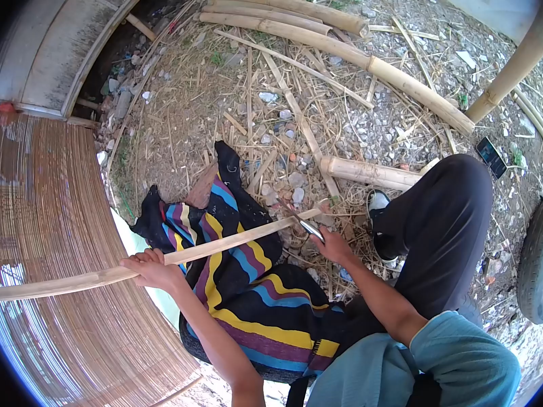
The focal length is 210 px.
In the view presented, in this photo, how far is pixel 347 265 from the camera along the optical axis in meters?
0.480

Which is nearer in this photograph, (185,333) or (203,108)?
(185,333)

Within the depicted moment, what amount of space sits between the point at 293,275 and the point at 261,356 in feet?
1.125

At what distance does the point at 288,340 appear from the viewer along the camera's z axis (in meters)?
0.374

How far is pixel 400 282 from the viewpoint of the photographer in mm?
370

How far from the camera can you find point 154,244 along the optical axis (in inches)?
38.40

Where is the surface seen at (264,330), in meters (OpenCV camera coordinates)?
(-0.019, 0.274, 0.387)

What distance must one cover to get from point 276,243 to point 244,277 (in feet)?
0.727

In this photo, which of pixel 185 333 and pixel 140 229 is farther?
pixel 140 229

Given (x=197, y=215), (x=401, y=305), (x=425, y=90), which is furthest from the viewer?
(x=197, y=215)

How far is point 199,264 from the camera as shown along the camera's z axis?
594 mm

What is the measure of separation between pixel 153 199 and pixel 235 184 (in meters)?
0.560

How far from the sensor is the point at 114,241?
1080 millimetres

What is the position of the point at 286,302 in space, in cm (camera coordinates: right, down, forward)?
(3.7, 26.3, 51.0)

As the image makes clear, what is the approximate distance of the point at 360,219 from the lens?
0.688m

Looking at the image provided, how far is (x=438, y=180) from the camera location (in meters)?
0.238

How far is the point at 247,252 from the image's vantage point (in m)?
0.649

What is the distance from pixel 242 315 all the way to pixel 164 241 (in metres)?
0.746

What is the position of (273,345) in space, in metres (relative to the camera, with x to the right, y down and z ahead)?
(-0.001, 0.299, 0.362)

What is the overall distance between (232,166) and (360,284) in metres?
0.610

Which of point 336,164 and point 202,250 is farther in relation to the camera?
point 336,164

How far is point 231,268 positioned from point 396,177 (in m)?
0.568

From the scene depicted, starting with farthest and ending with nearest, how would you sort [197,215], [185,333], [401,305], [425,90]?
[197,215], [425,90], [185,333], [401,305]
